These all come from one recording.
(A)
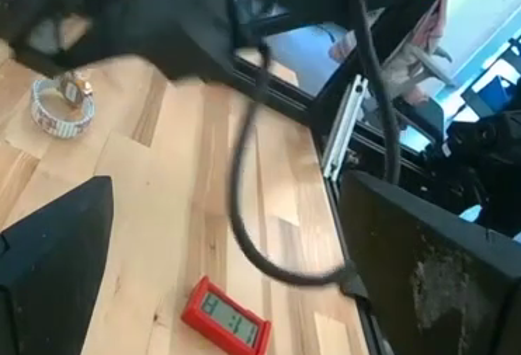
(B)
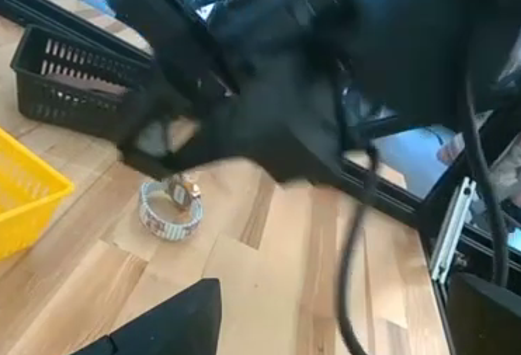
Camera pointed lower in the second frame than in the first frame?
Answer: no
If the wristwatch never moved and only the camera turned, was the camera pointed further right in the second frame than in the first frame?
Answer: no
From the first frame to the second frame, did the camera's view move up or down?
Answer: up
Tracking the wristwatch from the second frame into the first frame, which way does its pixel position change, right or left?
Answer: left
